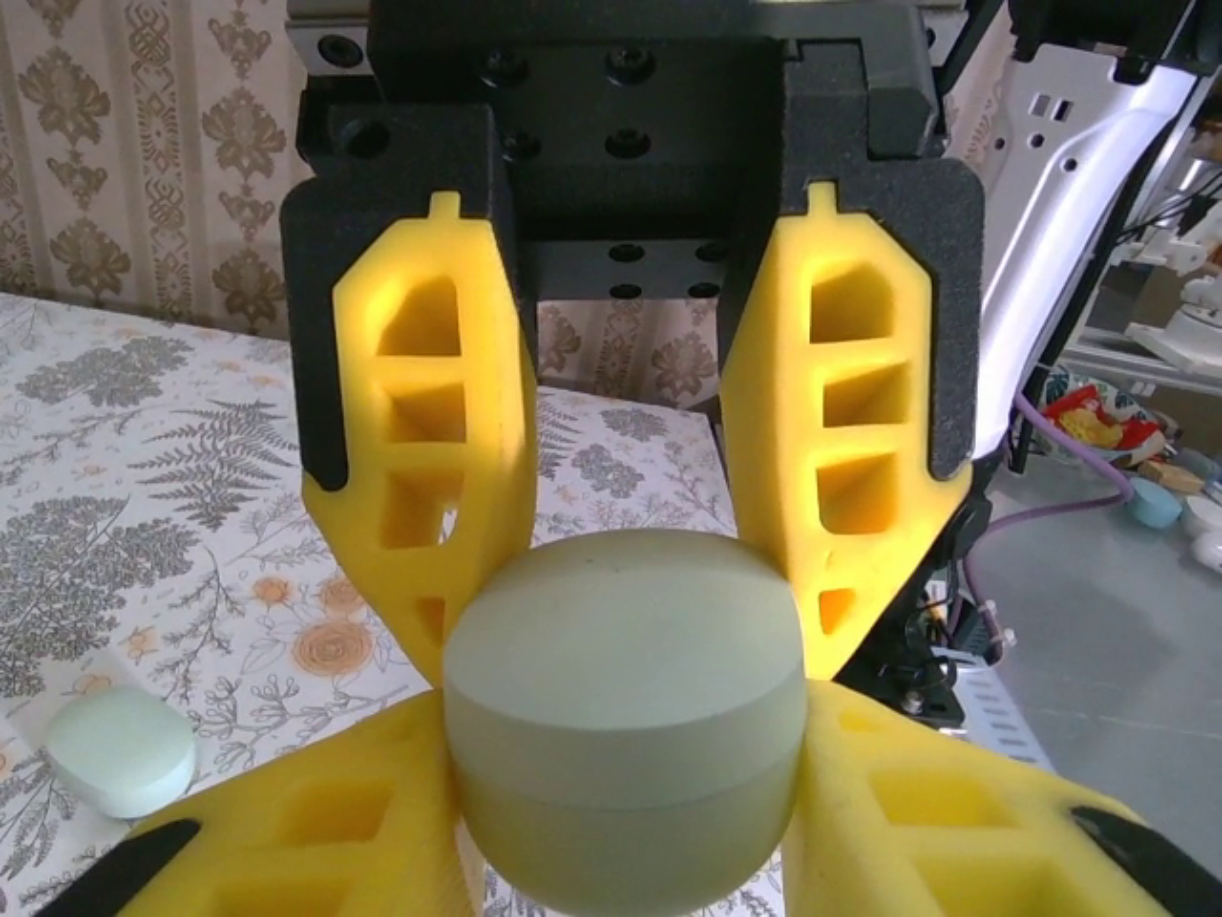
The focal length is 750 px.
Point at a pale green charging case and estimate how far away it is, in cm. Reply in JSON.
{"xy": [621, 736], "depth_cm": 6.4}
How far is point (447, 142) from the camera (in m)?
0.093
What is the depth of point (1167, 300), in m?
1.286
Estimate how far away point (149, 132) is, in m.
0.625
